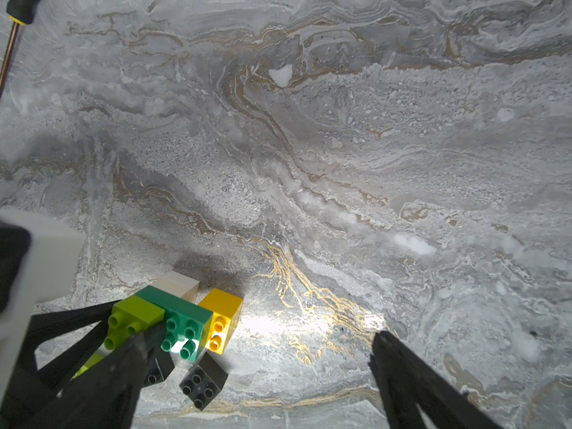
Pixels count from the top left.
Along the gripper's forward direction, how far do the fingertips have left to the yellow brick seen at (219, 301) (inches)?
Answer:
Approx. 3.9 inches.
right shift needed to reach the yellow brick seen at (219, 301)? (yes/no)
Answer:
no
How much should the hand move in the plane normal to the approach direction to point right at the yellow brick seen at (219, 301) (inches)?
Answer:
Left 1.6 inches / down 3.2 inches.
